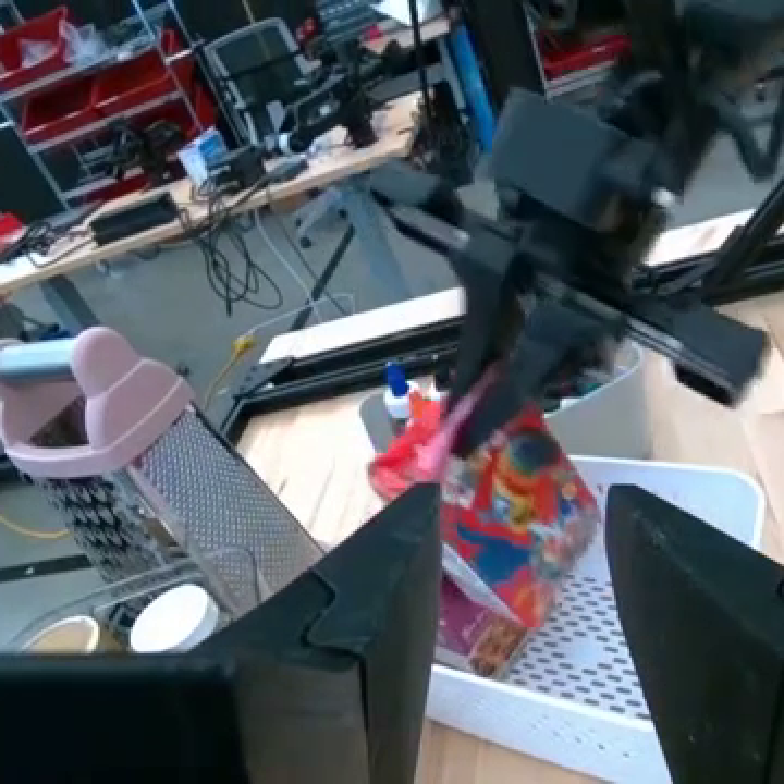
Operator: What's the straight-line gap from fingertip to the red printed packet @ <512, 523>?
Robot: 21 centimeters.
